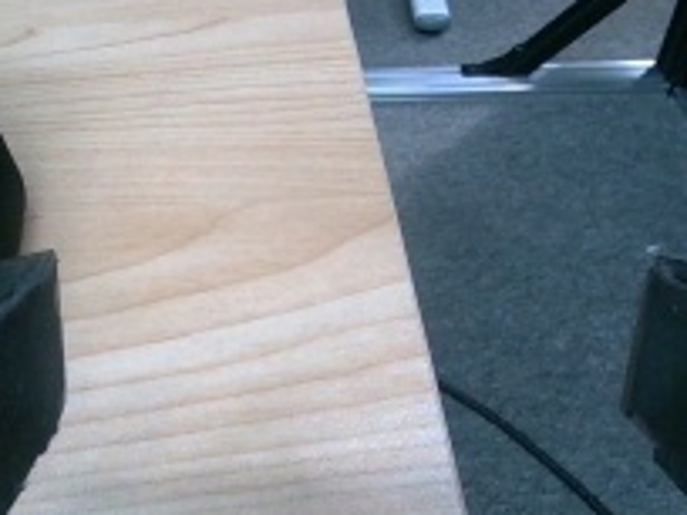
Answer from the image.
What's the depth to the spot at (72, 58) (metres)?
About 0.23 m.
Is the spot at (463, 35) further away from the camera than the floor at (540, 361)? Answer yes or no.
Yes.
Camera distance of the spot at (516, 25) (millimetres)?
About 1470 mm.
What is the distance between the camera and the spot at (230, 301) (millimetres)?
About 160 mm.
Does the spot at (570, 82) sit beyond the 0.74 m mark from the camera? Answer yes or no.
Yes.
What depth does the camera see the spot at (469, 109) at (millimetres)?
About 1296 mm.
